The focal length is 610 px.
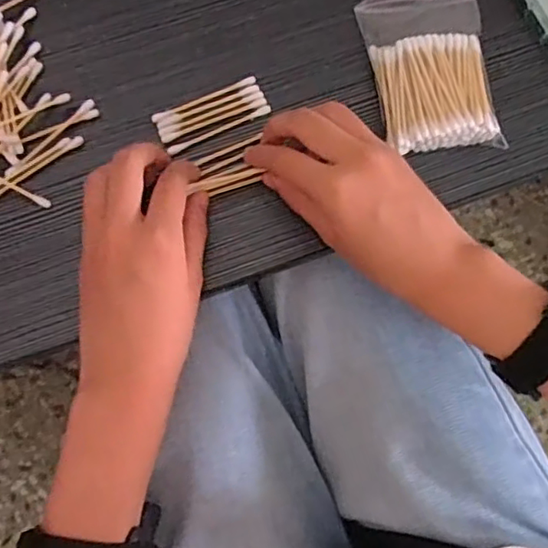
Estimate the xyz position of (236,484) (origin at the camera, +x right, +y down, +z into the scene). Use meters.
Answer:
(-0.023, 0.131, 0.379)

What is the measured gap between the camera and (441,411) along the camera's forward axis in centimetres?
37.5

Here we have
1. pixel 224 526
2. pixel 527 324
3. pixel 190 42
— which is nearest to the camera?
pixel 527 324

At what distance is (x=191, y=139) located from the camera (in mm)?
380

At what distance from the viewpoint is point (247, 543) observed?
1.222 feet

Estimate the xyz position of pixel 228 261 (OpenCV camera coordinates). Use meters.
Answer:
(-0.027, -0.007, 0.363)

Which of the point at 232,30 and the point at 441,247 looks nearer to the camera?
the point at 441,247

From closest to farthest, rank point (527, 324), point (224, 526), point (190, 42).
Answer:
1. point (527, 324)
2. point (224, 526)
3. point (190, 42)

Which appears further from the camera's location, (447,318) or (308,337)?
(308,337)

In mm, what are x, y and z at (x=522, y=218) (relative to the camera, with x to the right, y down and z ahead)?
(364, -80, 889)

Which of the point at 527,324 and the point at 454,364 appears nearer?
the point at 527,324

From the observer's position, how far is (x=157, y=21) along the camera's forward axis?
41.2 centimetres

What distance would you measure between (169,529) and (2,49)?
30.9 cm

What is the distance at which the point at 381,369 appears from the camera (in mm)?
378

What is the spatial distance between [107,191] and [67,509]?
6.14 inches

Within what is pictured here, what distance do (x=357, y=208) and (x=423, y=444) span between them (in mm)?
157

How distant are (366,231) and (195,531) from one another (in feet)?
0.673

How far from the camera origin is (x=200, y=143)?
1.244 feet

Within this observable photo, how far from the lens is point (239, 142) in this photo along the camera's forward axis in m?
0.379

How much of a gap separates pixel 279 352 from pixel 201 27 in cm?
22.7

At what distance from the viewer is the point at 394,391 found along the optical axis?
37.6cm

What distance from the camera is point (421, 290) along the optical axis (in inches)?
12.80

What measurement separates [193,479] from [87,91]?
25.0cm
